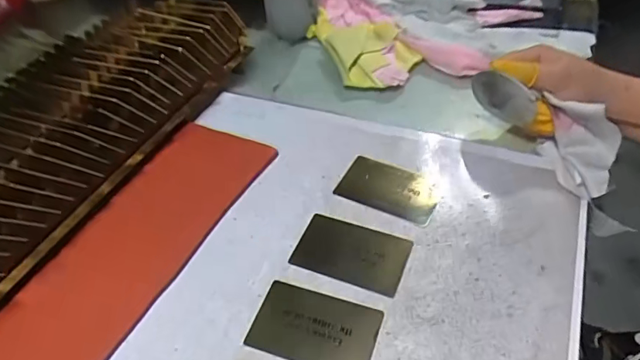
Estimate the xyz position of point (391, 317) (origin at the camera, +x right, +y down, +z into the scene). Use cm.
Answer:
(4.9, 9.4, 31.8)

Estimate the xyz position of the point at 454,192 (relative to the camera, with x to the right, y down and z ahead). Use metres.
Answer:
(0.113, 0.010, 0.393)

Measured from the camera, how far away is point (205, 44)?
1.498 ft

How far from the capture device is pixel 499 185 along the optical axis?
1.305ft

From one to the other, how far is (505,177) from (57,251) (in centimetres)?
37.7

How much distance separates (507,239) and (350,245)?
0.12m

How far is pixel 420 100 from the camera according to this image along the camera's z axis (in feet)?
1.58

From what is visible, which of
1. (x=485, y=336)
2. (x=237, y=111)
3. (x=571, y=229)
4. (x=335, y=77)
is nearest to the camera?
(x=485, y=336)

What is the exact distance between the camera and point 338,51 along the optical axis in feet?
1.92

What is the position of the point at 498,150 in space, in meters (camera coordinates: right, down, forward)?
(0.163, -0.027, 0.428)

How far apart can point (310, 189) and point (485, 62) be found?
0.24m

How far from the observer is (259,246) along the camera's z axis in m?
0.37

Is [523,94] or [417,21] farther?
[417,21]

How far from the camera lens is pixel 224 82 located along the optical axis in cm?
51.4

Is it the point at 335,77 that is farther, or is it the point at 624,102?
the point at 335,77

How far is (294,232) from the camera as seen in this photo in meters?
0.38

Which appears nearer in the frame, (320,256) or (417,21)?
(320,256)

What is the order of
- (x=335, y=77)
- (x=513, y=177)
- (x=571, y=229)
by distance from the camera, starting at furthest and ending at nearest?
(x=335, y=77)
(x=513, y=177)
(x=571, y=229)

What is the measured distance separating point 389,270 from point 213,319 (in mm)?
132

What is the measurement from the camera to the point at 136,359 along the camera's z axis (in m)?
0.31

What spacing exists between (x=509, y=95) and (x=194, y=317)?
309 mm

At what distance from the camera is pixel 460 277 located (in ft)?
1.10

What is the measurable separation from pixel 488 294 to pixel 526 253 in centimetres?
4.7
